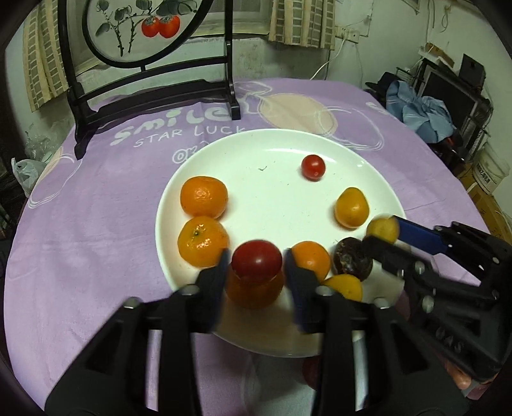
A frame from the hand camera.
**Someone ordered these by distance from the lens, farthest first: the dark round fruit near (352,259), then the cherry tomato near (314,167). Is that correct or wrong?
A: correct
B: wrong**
B: wrong

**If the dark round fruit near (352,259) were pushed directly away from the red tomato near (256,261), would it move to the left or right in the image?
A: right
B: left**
A: right

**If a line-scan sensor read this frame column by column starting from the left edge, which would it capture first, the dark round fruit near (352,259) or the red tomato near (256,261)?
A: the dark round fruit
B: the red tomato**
B: the red tomato

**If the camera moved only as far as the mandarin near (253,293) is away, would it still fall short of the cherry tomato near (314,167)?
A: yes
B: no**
A: yes

